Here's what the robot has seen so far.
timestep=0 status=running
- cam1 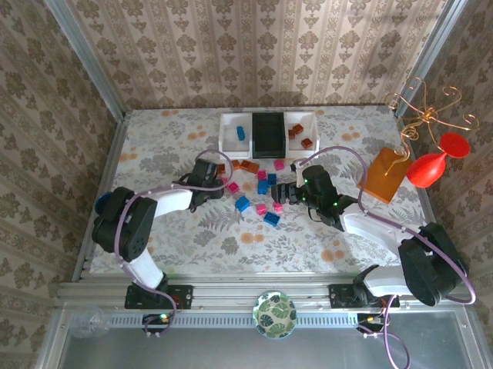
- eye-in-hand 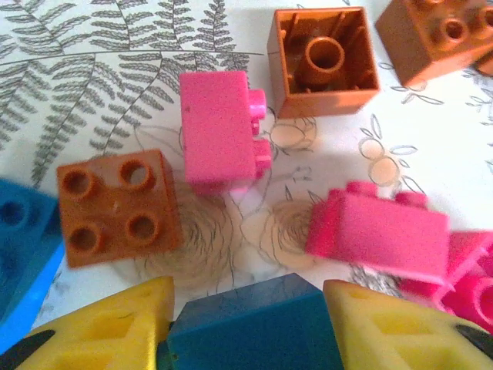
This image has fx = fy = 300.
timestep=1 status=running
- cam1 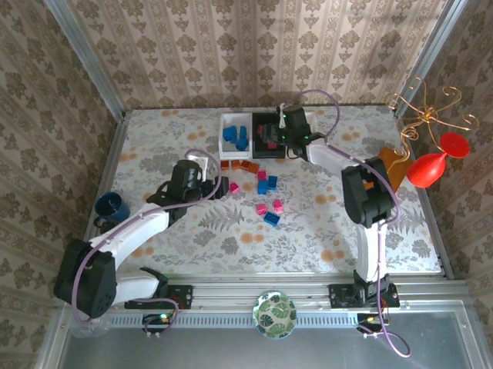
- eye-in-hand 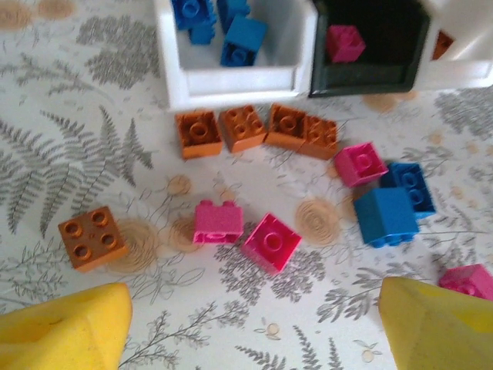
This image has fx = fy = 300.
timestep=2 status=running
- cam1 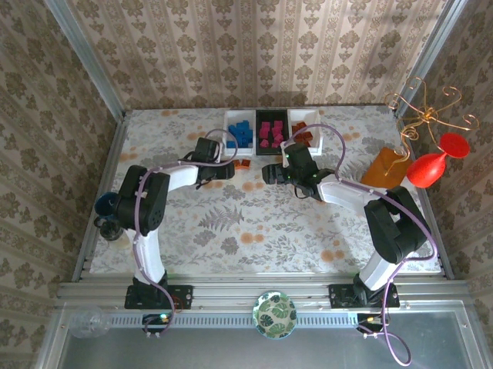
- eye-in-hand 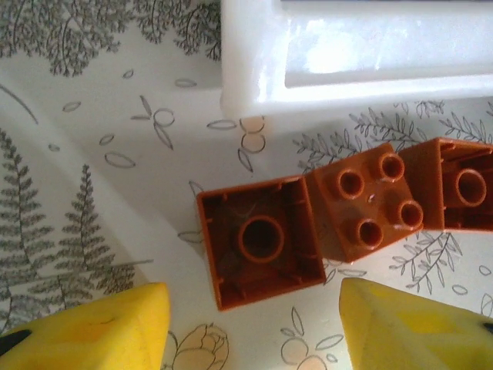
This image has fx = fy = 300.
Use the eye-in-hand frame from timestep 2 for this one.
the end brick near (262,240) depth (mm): 91
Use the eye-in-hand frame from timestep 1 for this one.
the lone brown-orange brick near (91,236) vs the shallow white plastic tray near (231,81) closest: lone brown-orange brick
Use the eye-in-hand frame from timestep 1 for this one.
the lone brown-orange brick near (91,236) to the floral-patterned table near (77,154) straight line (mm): 75
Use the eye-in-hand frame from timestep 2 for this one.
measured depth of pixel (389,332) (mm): 62
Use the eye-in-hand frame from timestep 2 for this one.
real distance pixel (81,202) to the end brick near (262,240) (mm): 59
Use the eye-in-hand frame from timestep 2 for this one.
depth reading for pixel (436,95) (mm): 85
